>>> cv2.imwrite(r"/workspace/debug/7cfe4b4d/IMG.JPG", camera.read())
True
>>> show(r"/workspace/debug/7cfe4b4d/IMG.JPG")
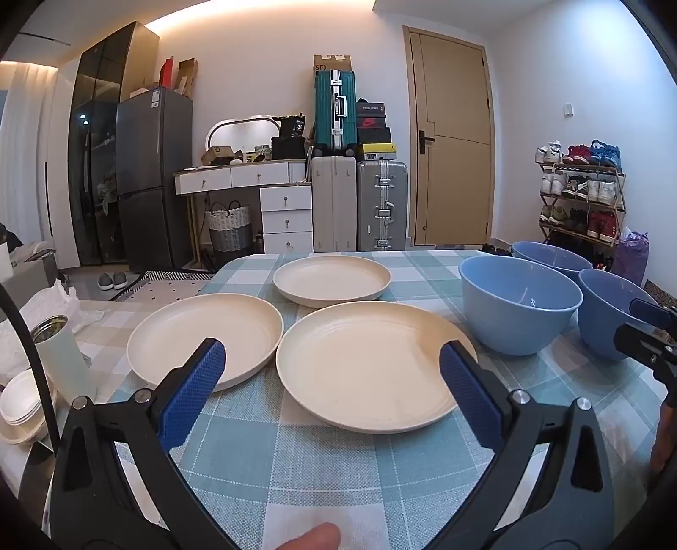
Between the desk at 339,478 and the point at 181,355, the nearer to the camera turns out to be the desk at 339,478.
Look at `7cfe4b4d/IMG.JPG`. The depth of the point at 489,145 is 2.59 metres.
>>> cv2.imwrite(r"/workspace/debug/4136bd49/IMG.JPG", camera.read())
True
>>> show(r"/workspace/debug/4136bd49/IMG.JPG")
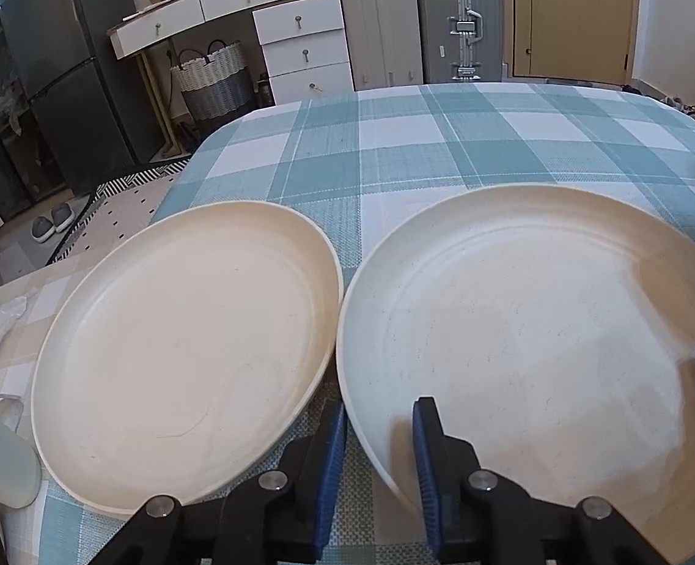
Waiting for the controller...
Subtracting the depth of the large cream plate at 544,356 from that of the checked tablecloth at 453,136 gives 0.22 metres.
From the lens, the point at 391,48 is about 1.66 metres away.
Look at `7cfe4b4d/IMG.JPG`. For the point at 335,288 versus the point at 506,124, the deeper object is the point at 506,124.
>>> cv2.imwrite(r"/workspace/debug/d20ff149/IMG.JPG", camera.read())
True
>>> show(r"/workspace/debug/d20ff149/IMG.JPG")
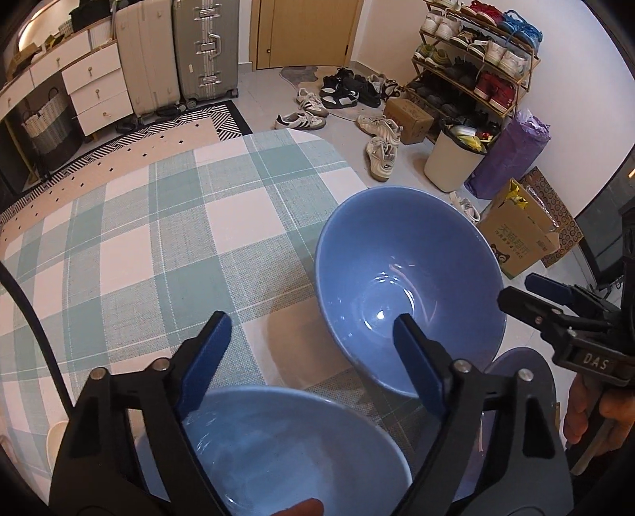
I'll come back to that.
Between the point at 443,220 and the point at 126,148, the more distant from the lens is the point at 126,148.
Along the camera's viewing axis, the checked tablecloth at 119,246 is 0.27 metres out.
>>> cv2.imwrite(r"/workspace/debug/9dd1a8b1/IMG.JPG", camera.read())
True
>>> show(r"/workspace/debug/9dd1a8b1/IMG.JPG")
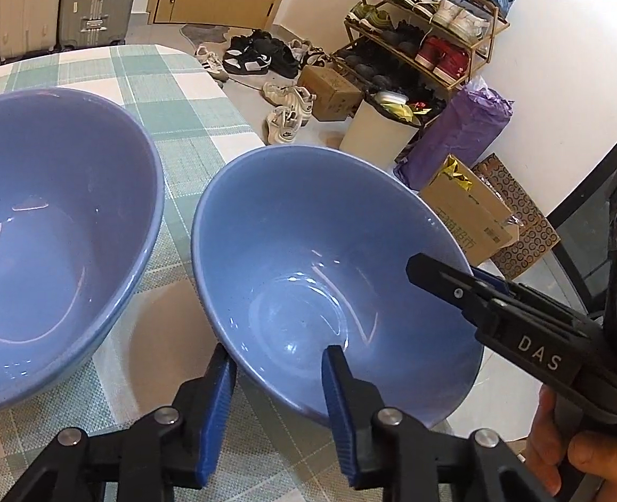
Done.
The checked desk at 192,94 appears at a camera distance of 0.38 metres.
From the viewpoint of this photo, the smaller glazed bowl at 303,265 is 0.19 metres away.
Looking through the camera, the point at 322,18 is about 2.19 metres away.
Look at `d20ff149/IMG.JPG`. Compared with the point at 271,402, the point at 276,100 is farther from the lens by 1.39 metres.
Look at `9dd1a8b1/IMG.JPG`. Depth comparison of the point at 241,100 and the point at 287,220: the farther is the point at 241,100.
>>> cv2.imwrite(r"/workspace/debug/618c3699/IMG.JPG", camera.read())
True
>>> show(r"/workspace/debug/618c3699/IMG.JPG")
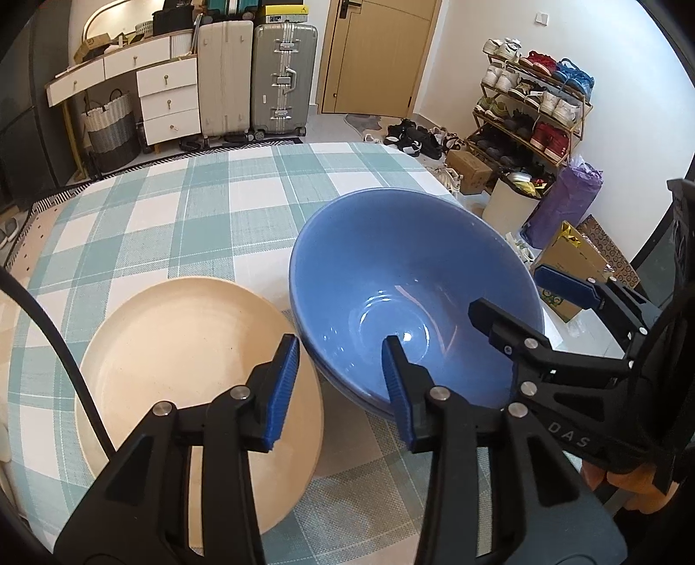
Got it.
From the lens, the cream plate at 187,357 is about 0.21 metres away.
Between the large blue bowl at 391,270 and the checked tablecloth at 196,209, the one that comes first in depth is the large blue bowl.
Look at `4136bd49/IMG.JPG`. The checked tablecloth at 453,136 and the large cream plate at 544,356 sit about 0.30 metres from each other.
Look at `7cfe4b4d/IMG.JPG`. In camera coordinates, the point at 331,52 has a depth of 2.09 metres.
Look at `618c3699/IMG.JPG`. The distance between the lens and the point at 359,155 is 0.52 metres.
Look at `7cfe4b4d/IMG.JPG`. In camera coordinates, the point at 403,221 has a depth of 2.17 metres.
